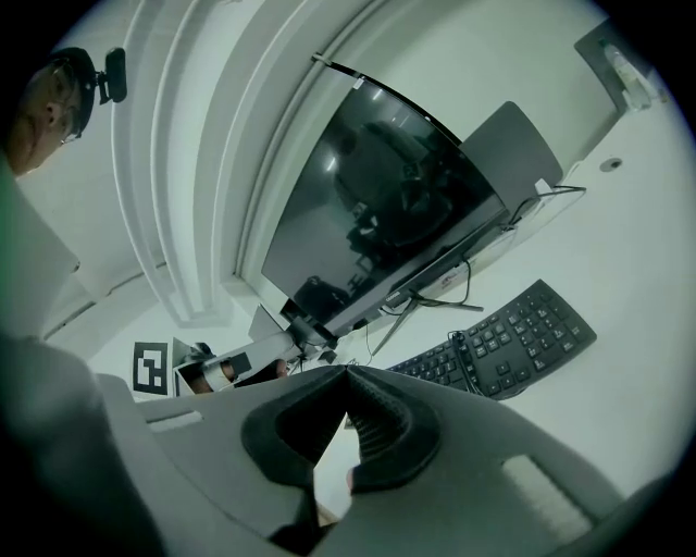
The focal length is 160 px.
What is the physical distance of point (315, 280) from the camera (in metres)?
0.479

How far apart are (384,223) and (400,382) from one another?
30.1 cm

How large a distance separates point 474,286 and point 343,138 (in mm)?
422

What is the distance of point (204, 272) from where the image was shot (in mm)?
1343

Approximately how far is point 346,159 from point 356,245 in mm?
181

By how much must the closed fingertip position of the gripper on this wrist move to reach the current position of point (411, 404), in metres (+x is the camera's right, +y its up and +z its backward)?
(0.033, 0.003, 0.051)

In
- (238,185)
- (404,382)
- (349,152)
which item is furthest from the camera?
(238,185)

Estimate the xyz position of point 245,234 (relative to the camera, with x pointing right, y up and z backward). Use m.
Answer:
(-0.818, 0.378, -1.150)

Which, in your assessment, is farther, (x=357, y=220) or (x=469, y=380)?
(x=357, y=220)

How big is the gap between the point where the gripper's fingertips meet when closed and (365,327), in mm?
601

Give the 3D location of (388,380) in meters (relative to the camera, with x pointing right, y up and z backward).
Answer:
(0.022, -0.053, -0.079)

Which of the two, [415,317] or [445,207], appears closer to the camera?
[445,207]

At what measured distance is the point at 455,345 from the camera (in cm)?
23.1

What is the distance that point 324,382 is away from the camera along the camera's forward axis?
0.281 feet

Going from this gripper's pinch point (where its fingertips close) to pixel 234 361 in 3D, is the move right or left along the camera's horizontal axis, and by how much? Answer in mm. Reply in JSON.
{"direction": "left", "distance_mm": 108}

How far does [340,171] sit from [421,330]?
0.405 metres

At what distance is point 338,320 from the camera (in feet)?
1.776

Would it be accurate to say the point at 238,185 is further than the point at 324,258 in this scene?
Yes

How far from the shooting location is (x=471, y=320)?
0.272 m

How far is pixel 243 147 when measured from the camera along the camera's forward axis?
0.612 metres

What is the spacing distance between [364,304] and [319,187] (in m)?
0.318

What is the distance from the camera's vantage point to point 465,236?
269 millimetres

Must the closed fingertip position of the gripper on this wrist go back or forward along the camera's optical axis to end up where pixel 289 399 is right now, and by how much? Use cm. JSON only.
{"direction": "back", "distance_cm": 4.8}

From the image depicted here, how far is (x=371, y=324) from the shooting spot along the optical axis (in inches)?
26.23

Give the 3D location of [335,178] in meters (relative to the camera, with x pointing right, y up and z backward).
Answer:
(-0.027, 0.211, -0.303)

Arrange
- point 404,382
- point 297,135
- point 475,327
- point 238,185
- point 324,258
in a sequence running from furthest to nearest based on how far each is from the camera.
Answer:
point 238,185 > point 297,135 > point 324,258 > point 475,327 > point 404,382

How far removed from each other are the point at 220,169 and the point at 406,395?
1.223 meters
